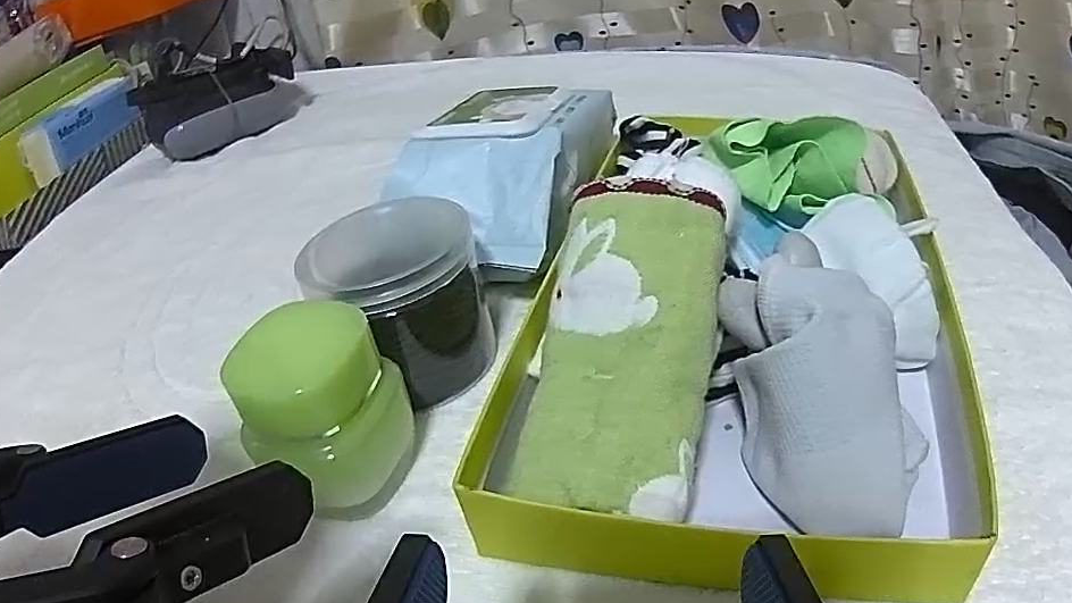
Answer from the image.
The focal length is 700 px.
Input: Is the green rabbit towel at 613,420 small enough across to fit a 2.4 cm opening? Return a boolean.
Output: False
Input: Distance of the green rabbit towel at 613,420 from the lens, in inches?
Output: Approx. 7.6 in
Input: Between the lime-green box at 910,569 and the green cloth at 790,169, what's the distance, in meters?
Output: Approx. 0.176 m
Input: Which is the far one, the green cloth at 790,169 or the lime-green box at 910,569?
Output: The green cloth
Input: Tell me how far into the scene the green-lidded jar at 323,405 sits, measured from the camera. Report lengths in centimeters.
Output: Approx. 19.8 cm
